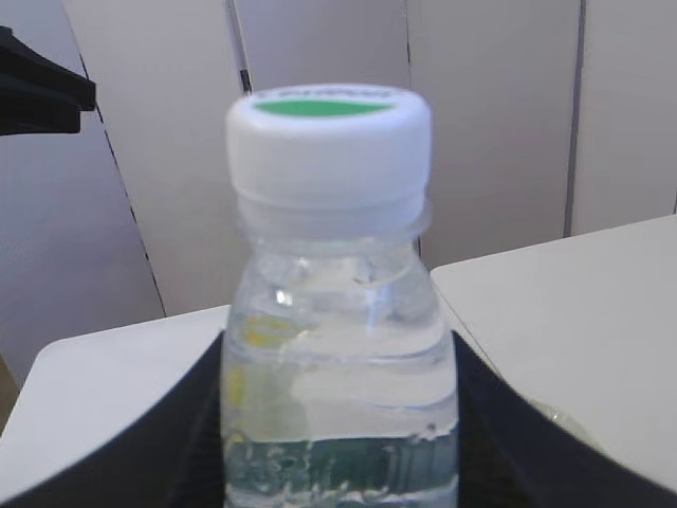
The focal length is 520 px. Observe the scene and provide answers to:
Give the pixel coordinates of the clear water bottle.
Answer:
(332, 318)

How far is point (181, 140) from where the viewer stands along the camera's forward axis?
3.862 ft

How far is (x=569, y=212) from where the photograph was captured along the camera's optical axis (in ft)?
4.814

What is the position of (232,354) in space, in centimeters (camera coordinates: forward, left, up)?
(10.1, 2.1, -2.3)

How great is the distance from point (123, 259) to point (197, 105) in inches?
17.04

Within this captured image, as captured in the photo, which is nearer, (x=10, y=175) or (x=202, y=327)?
(x=202, y=327)

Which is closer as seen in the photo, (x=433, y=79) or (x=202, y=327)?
(x=202, y=327)

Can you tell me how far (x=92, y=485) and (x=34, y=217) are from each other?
131.8 cm

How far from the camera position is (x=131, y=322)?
1.361m

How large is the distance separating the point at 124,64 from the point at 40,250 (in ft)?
1.605

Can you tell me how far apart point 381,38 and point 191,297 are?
79.7cm

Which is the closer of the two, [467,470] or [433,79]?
[467,470]

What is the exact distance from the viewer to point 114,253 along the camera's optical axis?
1275 millimetres

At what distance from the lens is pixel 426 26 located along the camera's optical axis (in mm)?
1184

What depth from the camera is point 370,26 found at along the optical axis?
3.796 ft

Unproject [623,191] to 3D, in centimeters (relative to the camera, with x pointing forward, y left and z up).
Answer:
(125.8, -68.1, 10.5)

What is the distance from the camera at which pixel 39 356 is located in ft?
2.624

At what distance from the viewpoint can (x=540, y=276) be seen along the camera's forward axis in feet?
2.691
